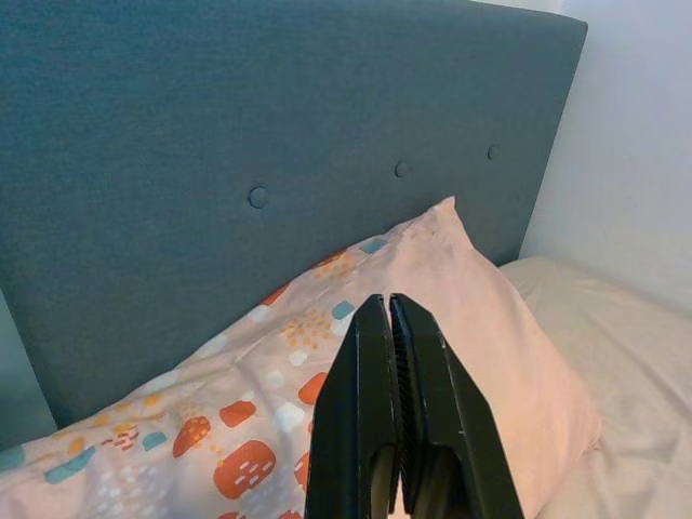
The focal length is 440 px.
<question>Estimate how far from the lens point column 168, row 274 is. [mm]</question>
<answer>419 millimeters</answer>
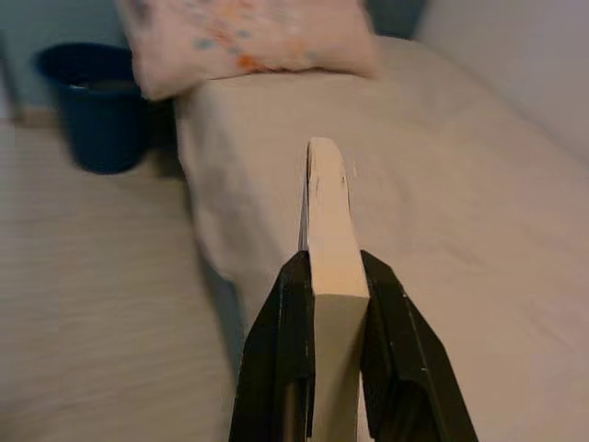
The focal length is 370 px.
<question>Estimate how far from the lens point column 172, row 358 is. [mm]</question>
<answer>816 millimeters</answer>
